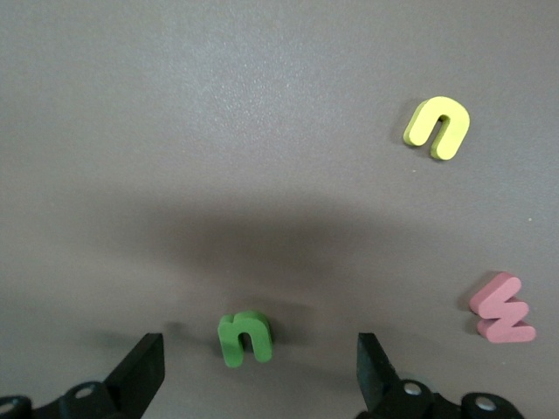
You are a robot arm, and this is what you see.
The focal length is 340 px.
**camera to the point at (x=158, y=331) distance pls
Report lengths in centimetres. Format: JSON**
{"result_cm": 16.5}

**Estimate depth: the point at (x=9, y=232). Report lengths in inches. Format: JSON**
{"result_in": 6.1}

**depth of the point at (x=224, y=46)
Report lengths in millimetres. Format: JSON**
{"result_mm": 145}

